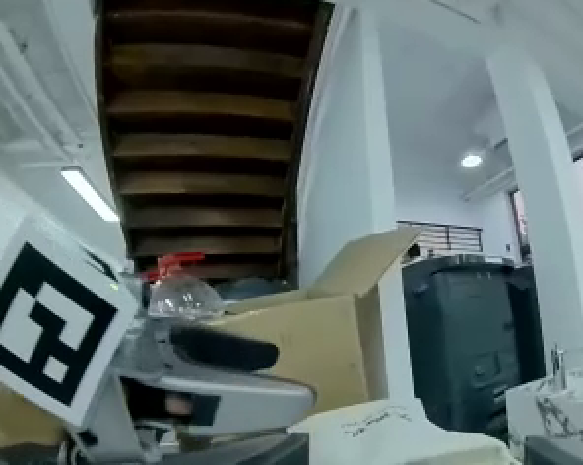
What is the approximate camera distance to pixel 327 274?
110.7 centimetres

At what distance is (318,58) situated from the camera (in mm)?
1773

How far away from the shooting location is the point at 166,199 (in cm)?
233.6

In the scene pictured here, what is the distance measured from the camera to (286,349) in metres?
0.638

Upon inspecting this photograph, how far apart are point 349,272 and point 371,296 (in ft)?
0.571

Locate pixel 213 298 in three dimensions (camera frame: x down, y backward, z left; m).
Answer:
(0.180, -0.875, 0.226)

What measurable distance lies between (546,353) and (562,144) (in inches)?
42.30

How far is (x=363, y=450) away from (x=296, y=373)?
37.2 centimetres

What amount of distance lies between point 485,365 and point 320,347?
0.779 metres

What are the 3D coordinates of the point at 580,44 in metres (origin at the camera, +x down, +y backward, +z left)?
(-1.515, -1.349, -1.833)

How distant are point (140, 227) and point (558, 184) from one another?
8.681 feet

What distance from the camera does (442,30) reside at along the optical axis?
1418 millimetres

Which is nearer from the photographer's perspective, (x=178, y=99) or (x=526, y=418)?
(x=526, y=418)

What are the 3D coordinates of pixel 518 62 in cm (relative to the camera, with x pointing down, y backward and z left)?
(-103.6, -126.8, -114.3)

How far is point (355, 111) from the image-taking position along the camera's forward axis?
1.311 meters

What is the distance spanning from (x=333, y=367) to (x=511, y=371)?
907mm

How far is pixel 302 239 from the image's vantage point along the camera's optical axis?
261.1 cm

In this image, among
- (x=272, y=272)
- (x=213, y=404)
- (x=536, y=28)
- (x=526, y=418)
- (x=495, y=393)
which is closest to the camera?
(x=213, y=404)

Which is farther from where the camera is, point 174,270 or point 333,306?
point 174,270

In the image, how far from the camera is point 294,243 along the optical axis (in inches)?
107.83

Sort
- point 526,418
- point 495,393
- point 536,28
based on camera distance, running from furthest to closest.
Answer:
point 536,28, point 495,393, point 526,418

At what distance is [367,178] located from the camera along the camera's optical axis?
111.2 centimetres

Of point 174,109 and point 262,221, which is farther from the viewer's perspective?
point 262,221
